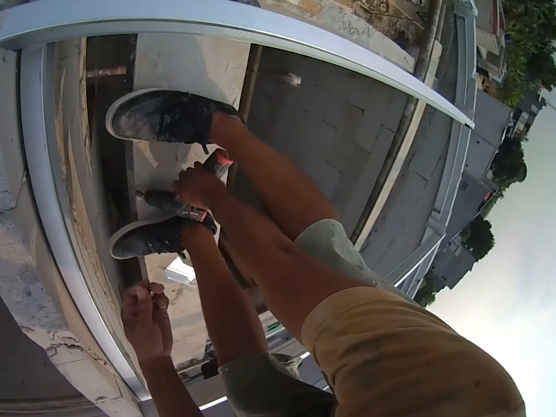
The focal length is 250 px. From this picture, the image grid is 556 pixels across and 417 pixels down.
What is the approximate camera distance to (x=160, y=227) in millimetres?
570

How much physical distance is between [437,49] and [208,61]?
1.265m

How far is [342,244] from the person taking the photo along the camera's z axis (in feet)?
1.150

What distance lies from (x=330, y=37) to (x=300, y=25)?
5.8 centimetres

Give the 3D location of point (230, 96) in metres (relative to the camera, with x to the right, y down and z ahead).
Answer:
(-0.105, -0.260, 0.541)

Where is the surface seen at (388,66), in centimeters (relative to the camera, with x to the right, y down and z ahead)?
(22.6, -27.9, 41.2)

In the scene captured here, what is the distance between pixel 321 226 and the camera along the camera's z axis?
0.363 metres

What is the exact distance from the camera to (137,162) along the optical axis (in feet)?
1.609

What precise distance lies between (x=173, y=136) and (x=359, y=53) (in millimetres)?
365

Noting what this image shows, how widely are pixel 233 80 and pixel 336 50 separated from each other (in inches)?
10.99

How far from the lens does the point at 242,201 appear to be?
41.5 centimetres

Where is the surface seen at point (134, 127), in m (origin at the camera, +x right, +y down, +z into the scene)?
(-0.258, -0.149, 0.392)

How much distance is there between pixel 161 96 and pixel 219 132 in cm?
13.6

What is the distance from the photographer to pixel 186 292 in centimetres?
88.1

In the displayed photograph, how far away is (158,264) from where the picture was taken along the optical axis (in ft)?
2.318

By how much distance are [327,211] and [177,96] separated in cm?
33.7

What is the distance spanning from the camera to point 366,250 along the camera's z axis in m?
2.059

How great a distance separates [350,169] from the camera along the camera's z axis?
2.082 meters
